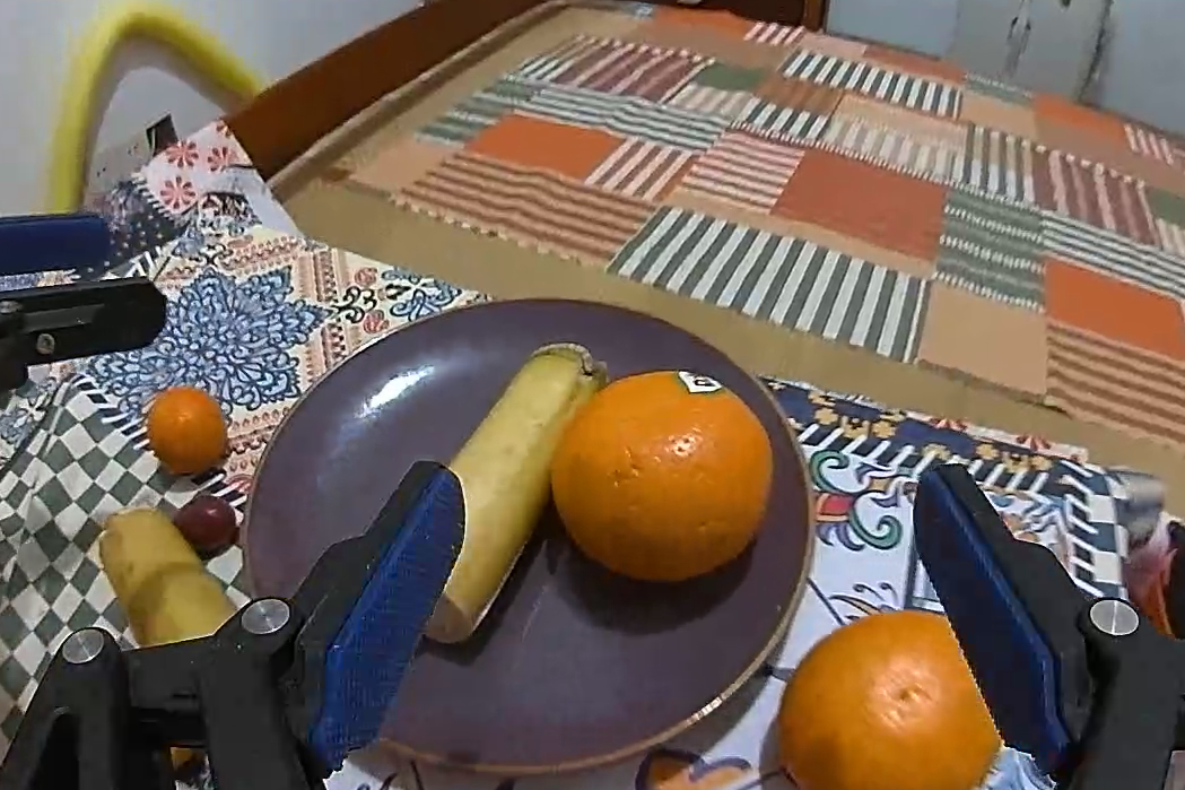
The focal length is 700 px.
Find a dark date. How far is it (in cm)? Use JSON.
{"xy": [206, 522], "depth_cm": 20.5}
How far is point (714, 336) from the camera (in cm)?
58.6
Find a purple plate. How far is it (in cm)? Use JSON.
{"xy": [593, 669], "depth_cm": 18.5}
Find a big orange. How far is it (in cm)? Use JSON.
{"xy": [663, 477], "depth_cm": 18.4}
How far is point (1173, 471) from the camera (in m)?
0.48
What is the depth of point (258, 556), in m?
0.19
